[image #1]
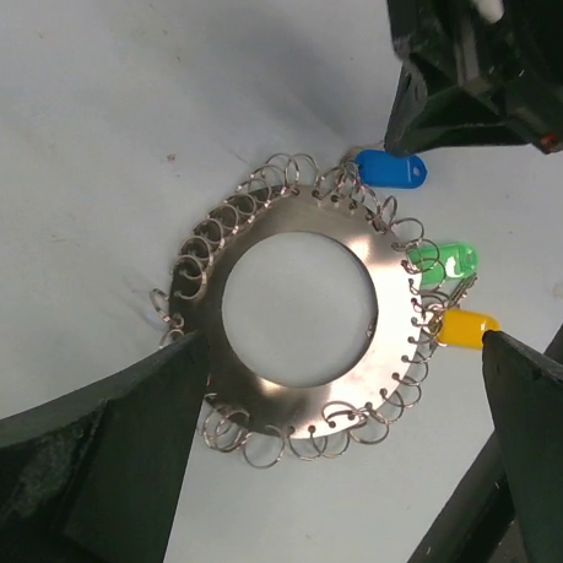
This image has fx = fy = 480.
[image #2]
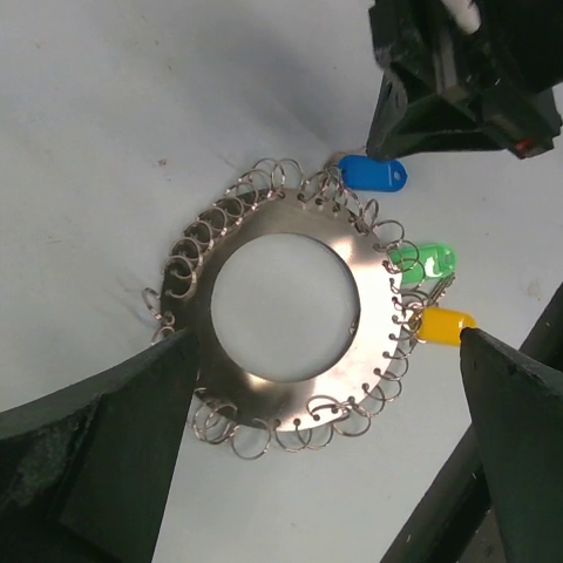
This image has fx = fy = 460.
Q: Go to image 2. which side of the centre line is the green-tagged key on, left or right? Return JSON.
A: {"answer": "right"}
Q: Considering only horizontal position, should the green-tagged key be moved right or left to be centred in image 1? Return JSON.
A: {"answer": "left"}
